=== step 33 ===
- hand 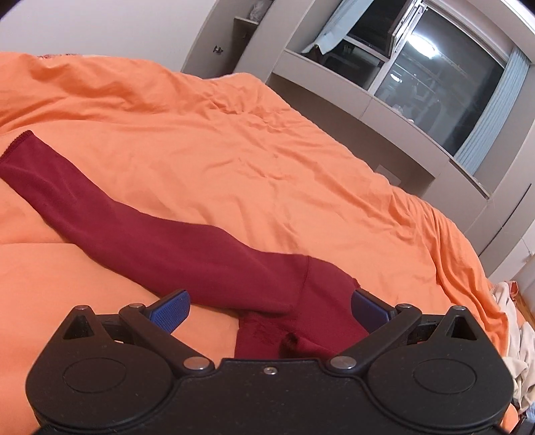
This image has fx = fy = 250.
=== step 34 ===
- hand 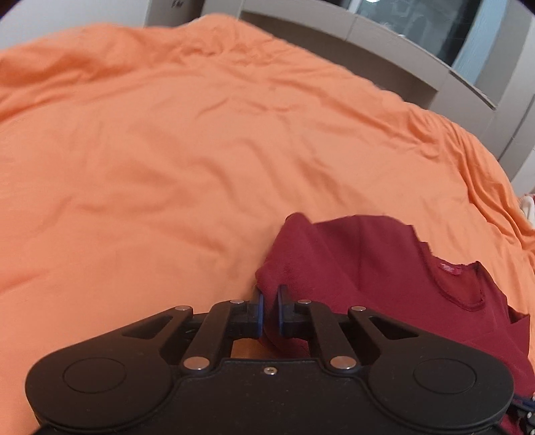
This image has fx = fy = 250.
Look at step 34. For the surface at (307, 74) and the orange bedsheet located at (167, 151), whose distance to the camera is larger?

surface at (307, 74)

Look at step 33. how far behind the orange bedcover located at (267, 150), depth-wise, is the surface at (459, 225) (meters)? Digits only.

0.692

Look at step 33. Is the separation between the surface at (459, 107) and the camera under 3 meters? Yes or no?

Yes.

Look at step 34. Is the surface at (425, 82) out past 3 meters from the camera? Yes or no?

No.

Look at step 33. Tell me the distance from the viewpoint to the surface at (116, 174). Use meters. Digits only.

0.319

